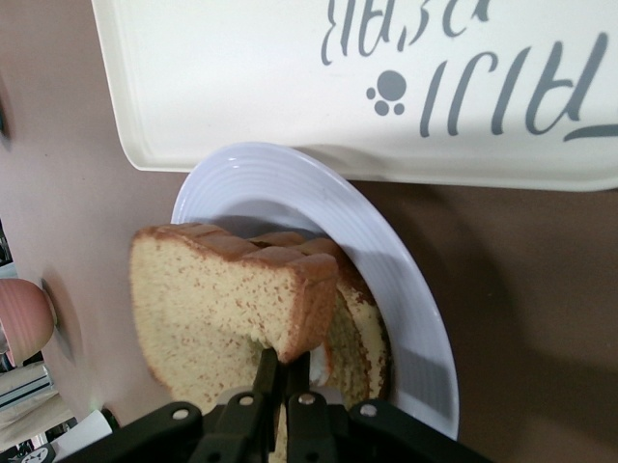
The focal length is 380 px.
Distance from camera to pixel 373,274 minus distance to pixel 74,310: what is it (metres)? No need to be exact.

-0.54

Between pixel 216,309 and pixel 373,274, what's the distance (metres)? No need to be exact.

0.07

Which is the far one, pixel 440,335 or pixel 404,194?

pixel 404,194

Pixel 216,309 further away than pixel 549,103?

yes

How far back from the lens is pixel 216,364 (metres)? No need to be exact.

0.17

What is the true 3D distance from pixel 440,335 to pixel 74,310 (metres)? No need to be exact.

0.75

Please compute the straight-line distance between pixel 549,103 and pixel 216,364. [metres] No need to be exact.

0.17

